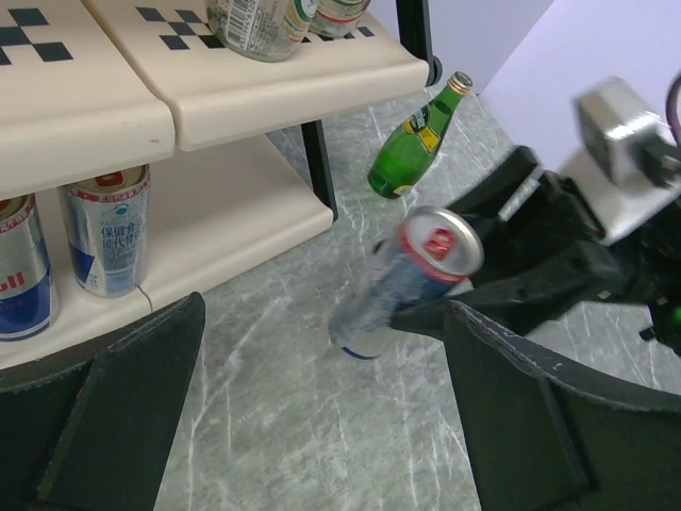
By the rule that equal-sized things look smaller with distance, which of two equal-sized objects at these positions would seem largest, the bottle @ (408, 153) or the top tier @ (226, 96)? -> the top tier
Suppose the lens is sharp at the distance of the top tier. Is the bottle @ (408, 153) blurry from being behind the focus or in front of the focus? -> behind the focus
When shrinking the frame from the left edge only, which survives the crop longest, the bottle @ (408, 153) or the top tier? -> the bottle
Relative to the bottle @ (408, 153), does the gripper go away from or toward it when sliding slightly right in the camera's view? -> toward
